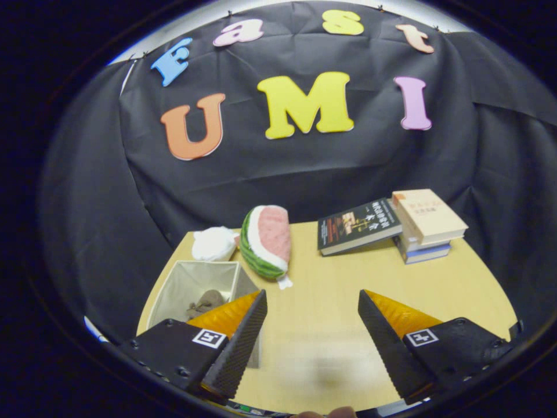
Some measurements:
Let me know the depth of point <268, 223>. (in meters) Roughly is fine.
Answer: 0.57 m
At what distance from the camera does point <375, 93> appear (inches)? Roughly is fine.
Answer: 21 in
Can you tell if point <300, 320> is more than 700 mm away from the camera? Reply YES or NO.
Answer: NO
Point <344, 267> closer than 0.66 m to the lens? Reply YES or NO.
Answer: YES
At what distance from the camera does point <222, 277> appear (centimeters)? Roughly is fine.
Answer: 43 cm
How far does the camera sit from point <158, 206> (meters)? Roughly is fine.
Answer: 0.88 m
